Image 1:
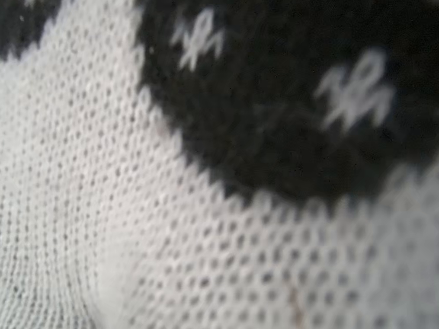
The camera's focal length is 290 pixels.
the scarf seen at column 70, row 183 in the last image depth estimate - 73 mm
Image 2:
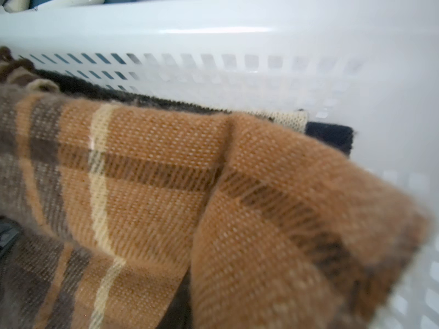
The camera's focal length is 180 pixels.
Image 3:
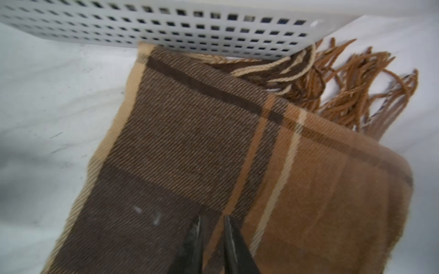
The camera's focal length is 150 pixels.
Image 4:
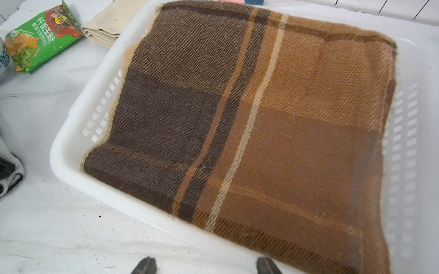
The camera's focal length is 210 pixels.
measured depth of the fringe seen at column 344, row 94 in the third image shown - 165 mm
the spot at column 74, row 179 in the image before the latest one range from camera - 153 mm
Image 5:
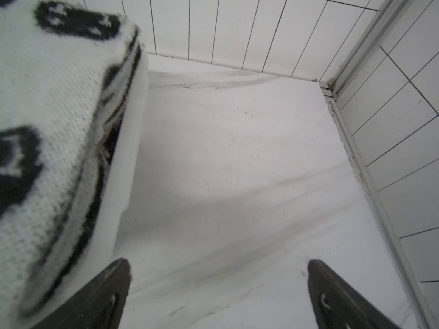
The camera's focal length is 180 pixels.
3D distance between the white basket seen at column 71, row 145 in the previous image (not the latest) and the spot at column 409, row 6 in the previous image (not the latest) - 582 mm
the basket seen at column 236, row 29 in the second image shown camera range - 78 mm
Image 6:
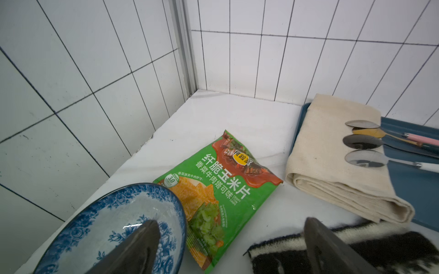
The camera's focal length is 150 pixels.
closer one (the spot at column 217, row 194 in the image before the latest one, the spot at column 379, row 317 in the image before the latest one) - The spot at column 379, row 317 in the image before the latest one
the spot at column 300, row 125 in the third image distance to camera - 135 mm
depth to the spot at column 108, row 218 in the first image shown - 70 mm
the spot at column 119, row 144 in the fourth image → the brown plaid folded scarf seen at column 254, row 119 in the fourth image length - 143 mm
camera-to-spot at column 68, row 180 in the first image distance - 73 mm
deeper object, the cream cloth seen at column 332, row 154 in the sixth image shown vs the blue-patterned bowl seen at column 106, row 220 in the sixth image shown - The cream cloth
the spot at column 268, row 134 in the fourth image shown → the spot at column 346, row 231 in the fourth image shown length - 97 mm
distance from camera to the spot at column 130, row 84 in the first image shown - 66 mm
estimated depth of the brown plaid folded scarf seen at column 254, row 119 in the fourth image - 210 mm
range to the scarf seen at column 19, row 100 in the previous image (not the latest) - 110 mm
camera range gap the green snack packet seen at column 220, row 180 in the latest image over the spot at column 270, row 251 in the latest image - 52 mm
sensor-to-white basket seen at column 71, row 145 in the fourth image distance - 225 mm
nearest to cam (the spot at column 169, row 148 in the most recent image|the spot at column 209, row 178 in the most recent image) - The spot at column 209, row 178 in the most recent image
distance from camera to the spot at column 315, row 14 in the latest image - 312 mm
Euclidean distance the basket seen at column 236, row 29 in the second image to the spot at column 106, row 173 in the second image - 78 mm
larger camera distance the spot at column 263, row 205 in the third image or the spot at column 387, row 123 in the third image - The spot at column 387, row 123 in the third image
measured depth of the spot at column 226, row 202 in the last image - 204 mm
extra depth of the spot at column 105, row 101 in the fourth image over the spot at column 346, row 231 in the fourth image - 101 mm
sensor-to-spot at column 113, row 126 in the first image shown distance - 67 mm
